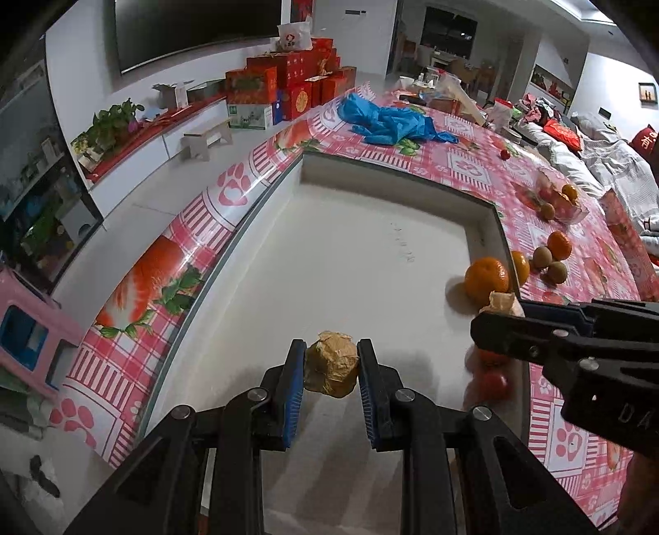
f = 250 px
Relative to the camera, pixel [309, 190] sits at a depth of 9.6 inches.
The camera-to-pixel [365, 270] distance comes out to 7.6 inches.
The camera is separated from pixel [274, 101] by 56.7 inches.
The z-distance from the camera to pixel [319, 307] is 6.8 inches.
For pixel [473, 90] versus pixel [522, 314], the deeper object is pixel [473, 90].
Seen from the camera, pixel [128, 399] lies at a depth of 4.6 inches.
